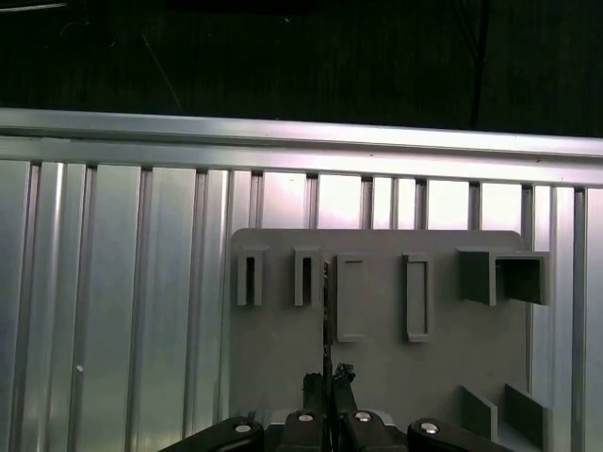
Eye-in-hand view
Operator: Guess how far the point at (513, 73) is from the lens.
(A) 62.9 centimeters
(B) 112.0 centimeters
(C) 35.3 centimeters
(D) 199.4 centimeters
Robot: B
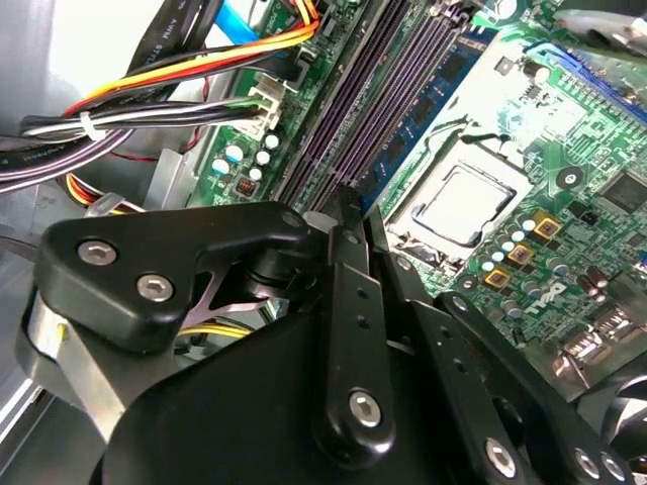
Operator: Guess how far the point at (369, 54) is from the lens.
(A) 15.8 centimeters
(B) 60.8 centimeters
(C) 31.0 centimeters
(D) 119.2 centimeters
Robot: A
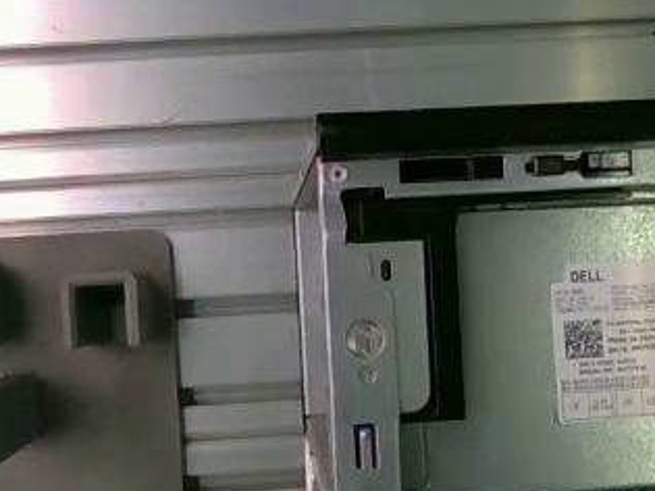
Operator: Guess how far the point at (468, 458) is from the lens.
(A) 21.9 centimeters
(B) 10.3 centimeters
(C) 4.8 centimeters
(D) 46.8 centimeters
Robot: A
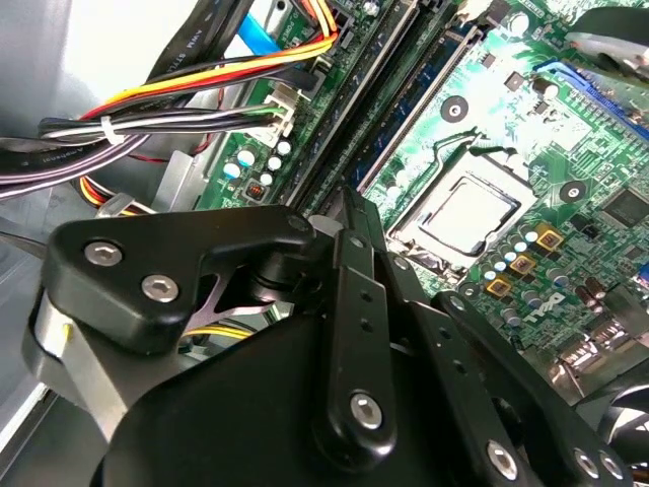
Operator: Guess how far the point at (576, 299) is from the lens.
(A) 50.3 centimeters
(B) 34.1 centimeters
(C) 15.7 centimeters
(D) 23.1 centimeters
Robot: D
